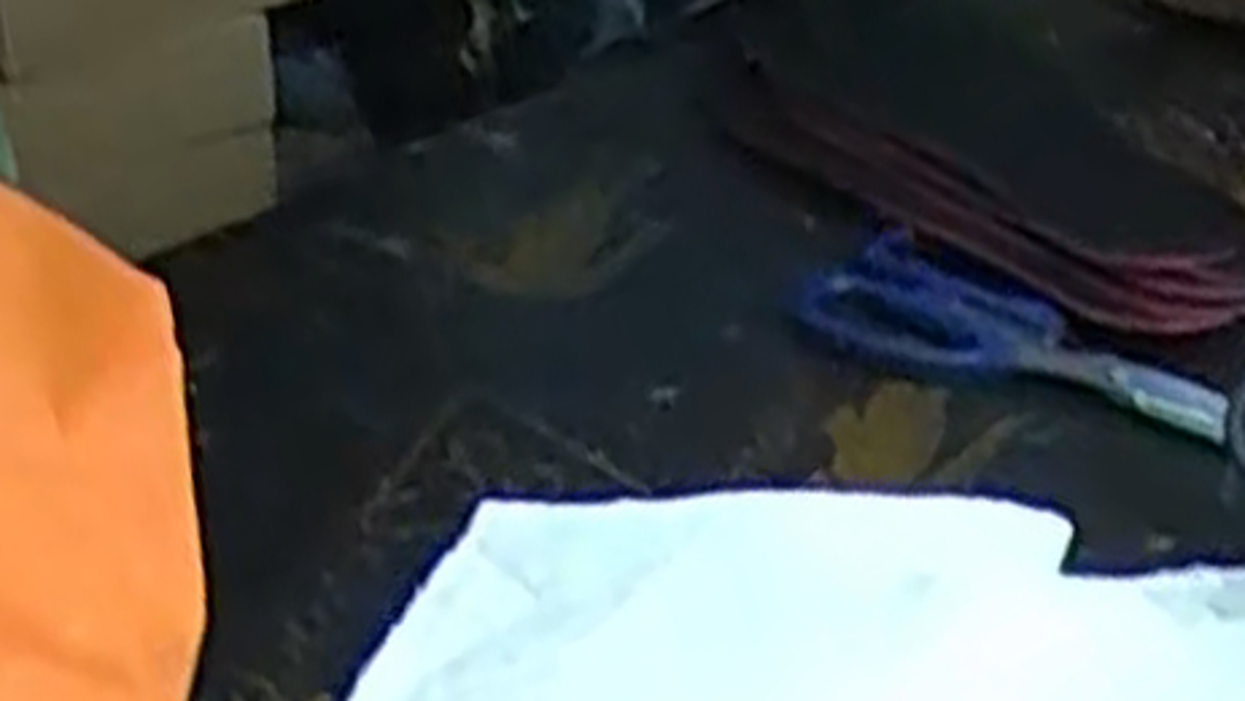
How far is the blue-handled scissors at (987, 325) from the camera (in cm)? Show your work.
Opposite edges: (847, 261), (1223, 445)
True size parallel to the image plane ≈ 14.1 cm
Size in pixels = √((1223 - 847)² + (445 - 261)²) = 419 px
Focal length ≈ 2060 px
Depth = focal length · true size / size in pixels = 2060 · 14.1 / 419 = 69.3 cm
